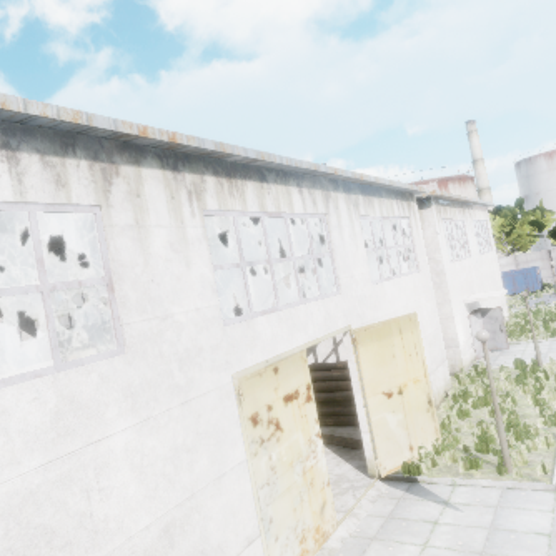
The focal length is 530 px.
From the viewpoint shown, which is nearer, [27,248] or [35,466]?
[35,466]

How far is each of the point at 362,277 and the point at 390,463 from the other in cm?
501

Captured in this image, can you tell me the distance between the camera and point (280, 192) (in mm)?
12054

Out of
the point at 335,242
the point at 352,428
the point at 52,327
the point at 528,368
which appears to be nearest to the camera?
the point at 52,327

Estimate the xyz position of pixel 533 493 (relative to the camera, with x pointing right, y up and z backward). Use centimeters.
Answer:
(540, -469, -1268)

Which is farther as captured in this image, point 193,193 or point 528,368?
point 528,368

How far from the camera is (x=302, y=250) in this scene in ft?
81.2

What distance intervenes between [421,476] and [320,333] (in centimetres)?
458

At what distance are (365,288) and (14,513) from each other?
469 inches

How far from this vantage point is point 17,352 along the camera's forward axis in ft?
74.8

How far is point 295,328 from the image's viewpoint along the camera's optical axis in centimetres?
1162

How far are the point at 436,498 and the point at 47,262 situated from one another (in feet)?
59.4

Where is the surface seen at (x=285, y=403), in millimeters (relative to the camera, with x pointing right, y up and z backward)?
(77, -2470, -10636)

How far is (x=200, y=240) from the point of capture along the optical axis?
906cm

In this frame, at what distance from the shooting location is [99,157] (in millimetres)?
7212

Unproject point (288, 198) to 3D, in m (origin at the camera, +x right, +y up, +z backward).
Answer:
(0.16, 1.81, -12.37)

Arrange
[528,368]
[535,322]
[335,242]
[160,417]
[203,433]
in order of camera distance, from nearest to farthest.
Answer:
[160,417] → [203,433] → [335,242] → [528,368] → [535,322]

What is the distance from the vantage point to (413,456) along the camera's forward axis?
47.5ft

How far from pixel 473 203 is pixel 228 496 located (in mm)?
29802

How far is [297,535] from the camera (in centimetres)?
1022

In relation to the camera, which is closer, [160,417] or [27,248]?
[160,417]

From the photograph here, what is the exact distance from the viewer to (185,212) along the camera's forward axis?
28.9 feet

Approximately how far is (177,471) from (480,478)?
897cm
